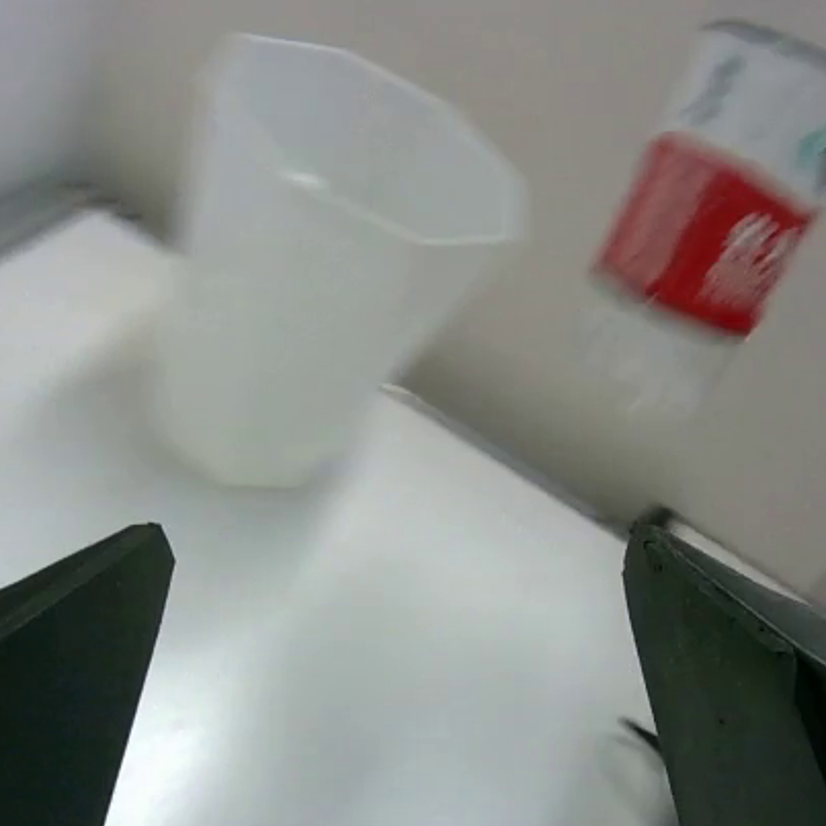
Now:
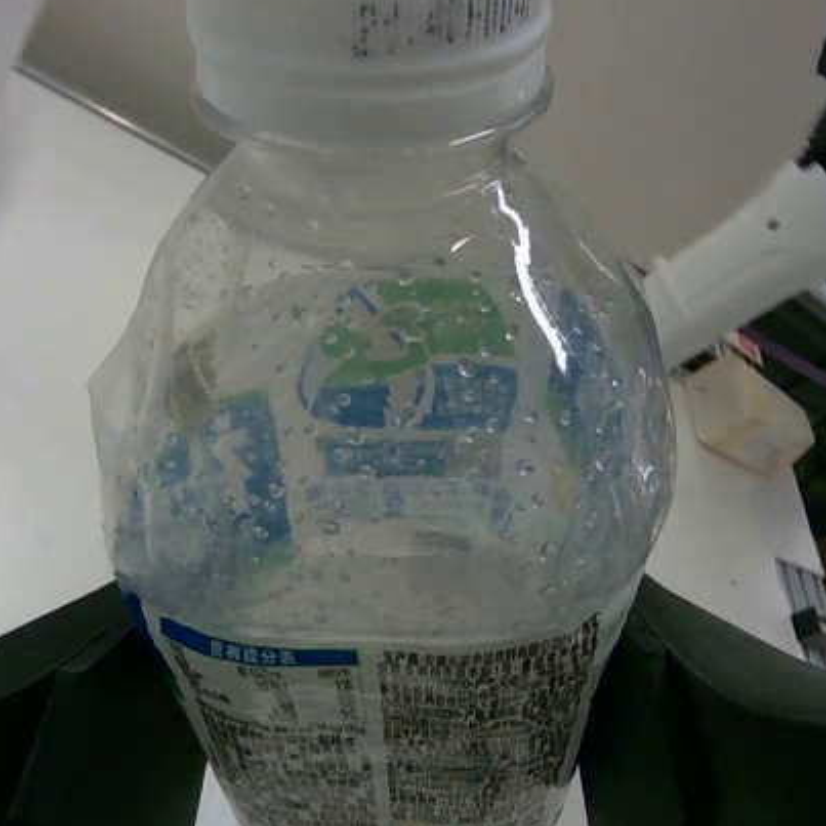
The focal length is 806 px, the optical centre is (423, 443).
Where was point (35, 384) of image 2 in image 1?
[358, 635]
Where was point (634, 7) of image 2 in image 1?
out of view
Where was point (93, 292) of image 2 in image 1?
[407, 559]
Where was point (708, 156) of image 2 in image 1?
out of view
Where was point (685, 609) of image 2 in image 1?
on the gripper
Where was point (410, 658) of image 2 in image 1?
out of view
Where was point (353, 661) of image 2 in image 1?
out of view
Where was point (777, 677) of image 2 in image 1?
on the gripper
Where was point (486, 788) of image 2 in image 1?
out of view
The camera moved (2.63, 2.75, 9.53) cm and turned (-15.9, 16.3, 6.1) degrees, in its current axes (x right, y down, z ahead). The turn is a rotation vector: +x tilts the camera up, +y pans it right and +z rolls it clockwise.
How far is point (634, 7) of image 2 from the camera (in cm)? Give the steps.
Match in image 1: out of view, so can't triangulate
Depth ≈ 63.9 cm
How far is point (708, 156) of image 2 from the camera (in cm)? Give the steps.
Match in image 1: out of view, so can't triangulate
Depth ≈ 73.4 cm
